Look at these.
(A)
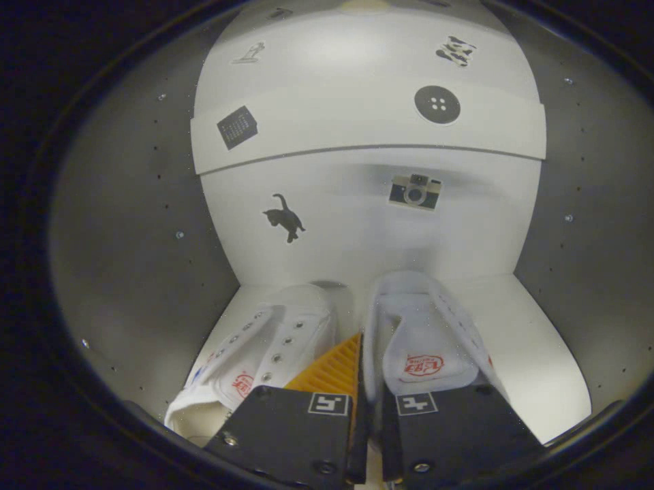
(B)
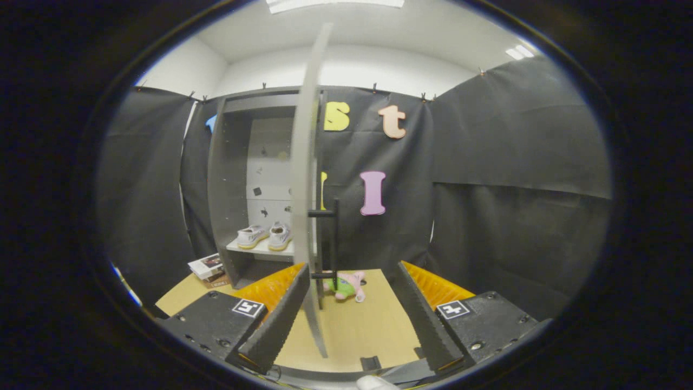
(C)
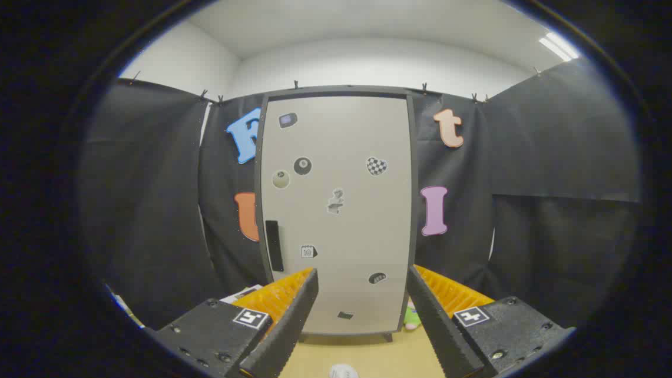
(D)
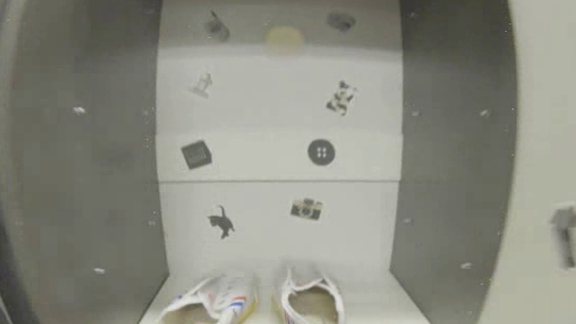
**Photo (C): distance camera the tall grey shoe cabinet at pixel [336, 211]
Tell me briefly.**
Looks like 0.433 meters.

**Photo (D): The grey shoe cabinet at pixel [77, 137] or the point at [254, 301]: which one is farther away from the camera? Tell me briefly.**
The point at [254, 301], it's more distant.

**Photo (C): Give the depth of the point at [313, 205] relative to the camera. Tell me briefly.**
0.435 meters from the camera.

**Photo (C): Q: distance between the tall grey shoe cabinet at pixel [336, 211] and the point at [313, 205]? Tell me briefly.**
About 0.055 meters apart.

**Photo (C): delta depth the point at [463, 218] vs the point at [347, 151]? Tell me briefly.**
That's about 0.500 meters.

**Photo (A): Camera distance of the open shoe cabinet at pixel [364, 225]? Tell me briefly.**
It's roughly 0.200 meters from the lens.

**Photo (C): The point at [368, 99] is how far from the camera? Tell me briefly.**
About 0.437 meters from the camera.

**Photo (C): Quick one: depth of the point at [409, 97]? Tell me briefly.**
I'd say 0.433 meters.

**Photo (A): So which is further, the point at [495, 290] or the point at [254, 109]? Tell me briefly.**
I'd go with the point at [495, 290].

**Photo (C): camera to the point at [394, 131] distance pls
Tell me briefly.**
0.431 meters from the camera.

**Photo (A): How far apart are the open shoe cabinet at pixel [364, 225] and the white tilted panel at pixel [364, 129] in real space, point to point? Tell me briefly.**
Looks like 0.097 meters.

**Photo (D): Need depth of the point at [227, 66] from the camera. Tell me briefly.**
Roughly 0.467 meters from the viewpoint.

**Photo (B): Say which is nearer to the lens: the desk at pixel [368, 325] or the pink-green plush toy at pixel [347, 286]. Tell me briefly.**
The desk, by the look of it.

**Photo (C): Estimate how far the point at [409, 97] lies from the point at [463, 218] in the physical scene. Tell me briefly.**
About 0.884 meters.

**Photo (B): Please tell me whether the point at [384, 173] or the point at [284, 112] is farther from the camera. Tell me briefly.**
The point at [384, 173], I'd say.

